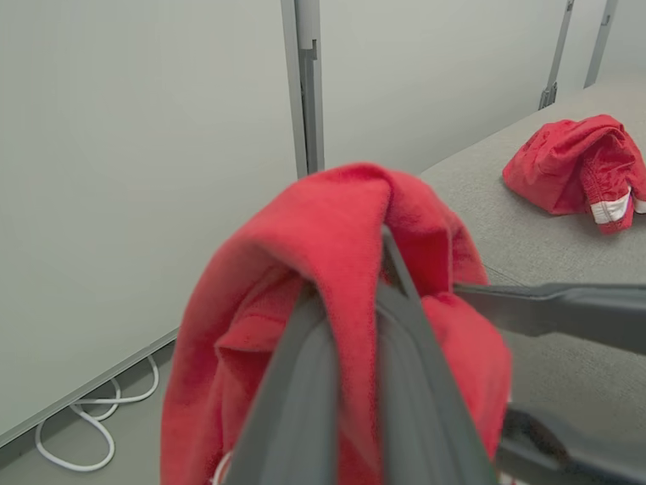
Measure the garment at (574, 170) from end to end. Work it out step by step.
True size: about 15.0 cm
Endpoints: (546, 123), (611, 232)
Size in the image = sqrt((611 - 546)^2 + (232 - 123)^2) = 127 px
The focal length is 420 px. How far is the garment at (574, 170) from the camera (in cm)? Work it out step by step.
Depth = focal length * true size / size in the image = 420 * 15.0 / 127 = 49.6 cm
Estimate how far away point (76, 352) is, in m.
0.593
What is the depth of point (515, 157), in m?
0.535
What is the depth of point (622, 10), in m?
1.228
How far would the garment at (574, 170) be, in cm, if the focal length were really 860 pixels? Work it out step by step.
Depth = focal length * true size / size in the image = 860 * 15.0 / 127 = 101.6 cm
